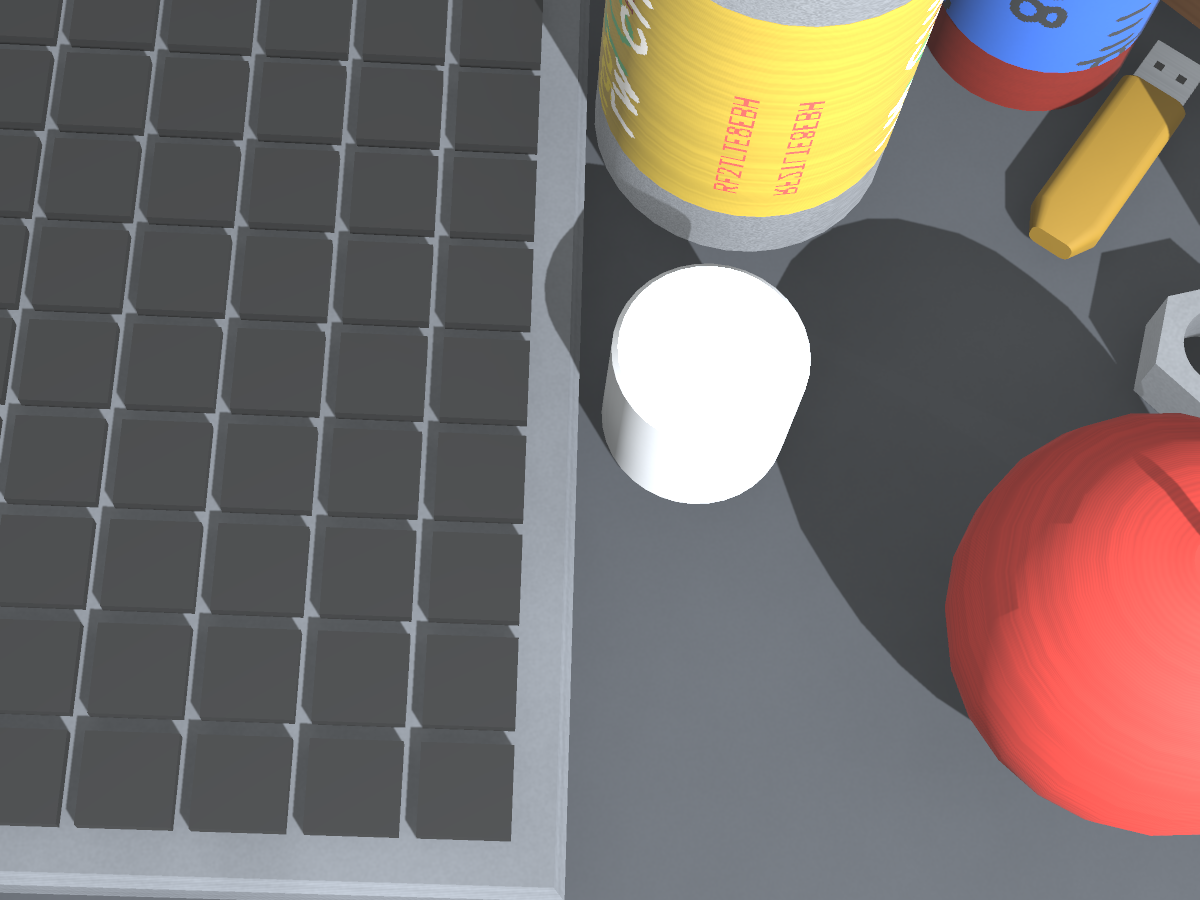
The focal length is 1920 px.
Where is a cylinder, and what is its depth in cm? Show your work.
Location: (703, 382)
Endpoints: (688, 502), (724, 265)
Size in the image = sqrt((724 - 688)^2 + (502 - 265)^2) = 240 px
Real size: about 4.6 cm
Distance from the camera = focal length * real size / size in the image = 1920 * 4.6 / 240 = 36.8 cm
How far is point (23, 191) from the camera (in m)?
0.362
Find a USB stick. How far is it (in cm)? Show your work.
Location: (1113, 153)
Endpoints: (1084, 130), (1144, 172)
Size in the image = sqrt((1144 - 1084)^2 + (172 - 130)^2) = 73 px
Real size: about 1.5 cm
Distance from the camera = focal length * real size / size in the image = 1920 * 1.5 / 73 = 39.5 cm
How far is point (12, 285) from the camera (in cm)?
35.5
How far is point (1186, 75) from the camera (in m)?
0.398
